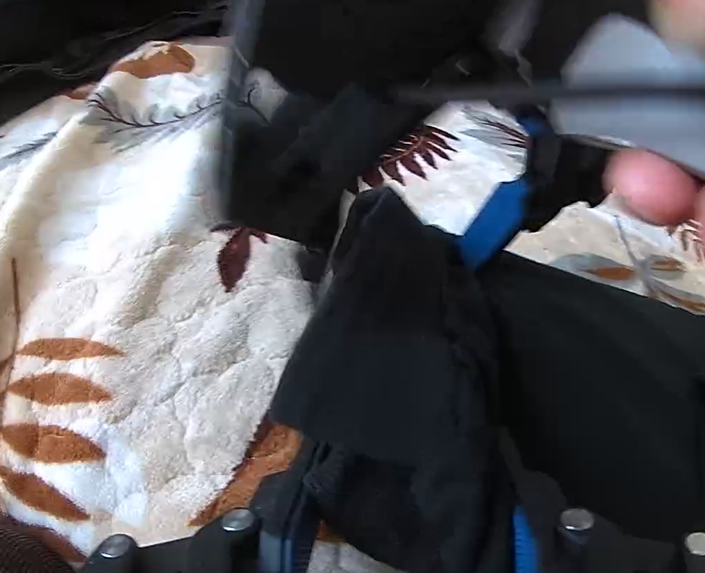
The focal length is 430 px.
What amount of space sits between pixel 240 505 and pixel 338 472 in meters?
0.04

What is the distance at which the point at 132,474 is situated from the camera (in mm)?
109

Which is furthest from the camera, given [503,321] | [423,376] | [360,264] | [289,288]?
[289,288]

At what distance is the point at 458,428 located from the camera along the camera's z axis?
0.302 feet

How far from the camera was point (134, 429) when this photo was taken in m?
0.12

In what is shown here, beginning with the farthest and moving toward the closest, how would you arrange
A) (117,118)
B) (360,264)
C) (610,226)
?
(610,226)
(117,118)
(360,264)

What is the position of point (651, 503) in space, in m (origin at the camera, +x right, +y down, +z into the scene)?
(0.099, 0.072, 0.104)

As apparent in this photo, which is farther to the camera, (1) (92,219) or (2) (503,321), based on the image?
(1) (92,219)

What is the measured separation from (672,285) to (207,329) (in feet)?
0.96

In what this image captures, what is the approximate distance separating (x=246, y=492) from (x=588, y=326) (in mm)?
138

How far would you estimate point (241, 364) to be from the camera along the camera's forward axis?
0.458 ft

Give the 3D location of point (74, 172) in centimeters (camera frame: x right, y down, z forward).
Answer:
(-15.2, -6.4, 19.0)

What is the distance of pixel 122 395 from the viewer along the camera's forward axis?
122 mm

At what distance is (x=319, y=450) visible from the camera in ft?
0.32

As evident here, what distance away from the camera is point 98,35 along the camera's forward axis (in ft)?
1.05

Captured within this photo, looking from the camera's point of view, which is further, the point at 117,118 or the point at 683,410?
the point at 117,118

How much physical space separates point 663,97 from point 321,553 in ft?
0.42

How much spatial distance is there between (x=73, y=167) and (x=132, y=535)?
18.8 cm

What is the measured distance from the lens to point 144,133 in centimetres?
23.7

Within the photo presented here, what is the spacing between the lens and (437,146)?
0.984 feet

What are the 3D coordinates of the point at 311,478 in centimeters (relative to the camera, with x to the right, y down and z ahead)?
(-1.1, 4.5, 9.3)

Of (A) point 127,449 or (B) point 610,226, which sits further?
(B) point 610,226

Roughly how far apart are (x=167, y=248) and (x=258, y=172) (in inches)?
3.19
